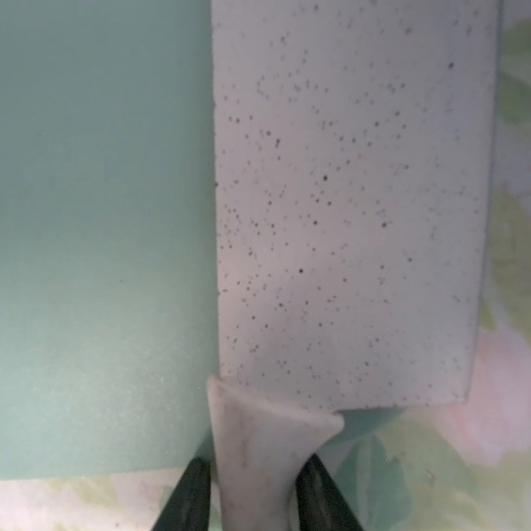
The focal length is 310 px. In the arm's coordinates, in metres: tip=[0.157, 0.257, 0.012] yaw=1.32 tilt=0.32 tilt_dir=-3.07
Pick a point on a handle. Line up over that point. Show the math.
Handle: pixel (255, 459)
Spot straight below the gripper: (257, 464)
Gap right in the picture ≈ 0.000 m
Gap up in the picture ≈ 0.011 m
Picture right, in the arm's axes = (cos(yaw), sin(yaw)) = (cos(1.32), sin(1.32)) = (0.248, 0.969)
Picture up, in the arm's axes = (-sin(yaw), cos(yaw)) = (-0.969, 0.248)
Move = gap right · picture right + gap up · picture up = 0.000 · (0.248, 0.969) + 0.011 · (-0.969, 0.248) = (-0.011, 0.003) m
New position = tip + move = (0.157, 0.257) + (-0.011, 0.003) = (0.146, 0.260) m
Distance to move = √((-0.011)² + 0.003²) = 0.011 m
Lined up before the move (within 0.02 m)? 0.011 < 0.02, so yes
